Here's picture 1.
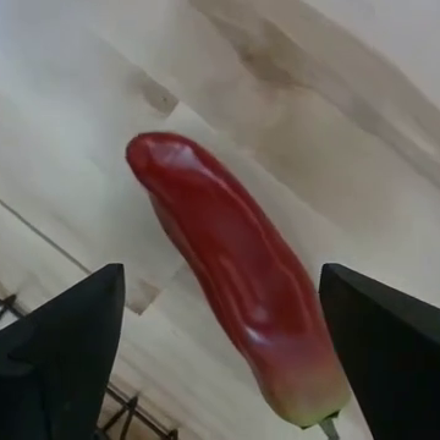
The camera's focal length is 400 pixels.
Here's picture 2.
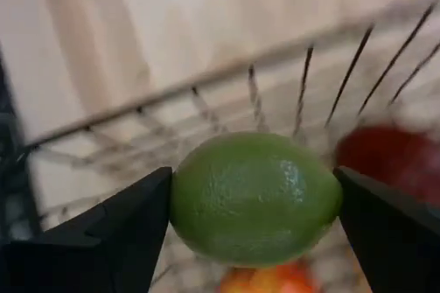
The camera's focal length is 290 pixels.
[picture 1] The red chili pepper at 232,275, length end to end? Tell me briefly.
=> Roughly 11.7cm.
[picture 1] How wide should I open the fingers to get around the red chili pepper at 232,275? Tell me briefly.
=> Around 3.6cm, I'd say.
